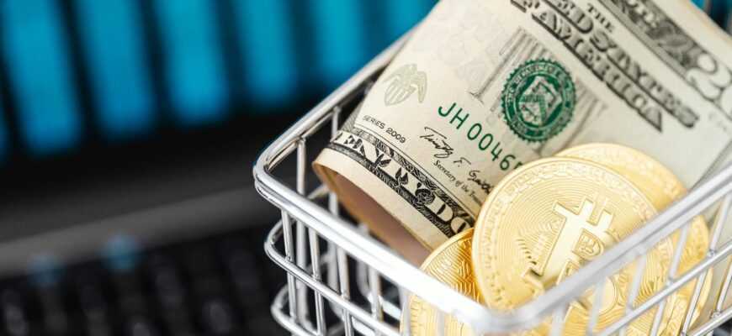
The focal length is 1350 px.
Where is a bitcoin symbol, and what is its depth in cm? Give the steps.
Position in the image: (564, 244)
Endpoints: (522, 275), (609, 212)
Size in pixels = √((609 - 522)² + (275 - 212)²) = 107 px
Real size ≈ 2.1 cm
Depth = focal length · real size / size in pixels = 1350 · 2.1 / 107 = 26.5 cm
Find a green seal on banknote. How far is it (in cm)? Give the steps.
Position in the image: (538, 100)
Endpoints: (527, 140), (549, 60)
Size in pixels = √((549 - 527)² + (140 - 60)²) = 83 px
Real size ≈ 1.8 cm
Depth = focal length · real size / size in pixels = 1350 · 1.8 / 83 = 29.3 cm
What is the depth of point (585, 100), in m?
0.296
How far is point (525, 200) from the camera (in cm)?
26.4
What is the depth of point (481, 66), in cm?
28.9
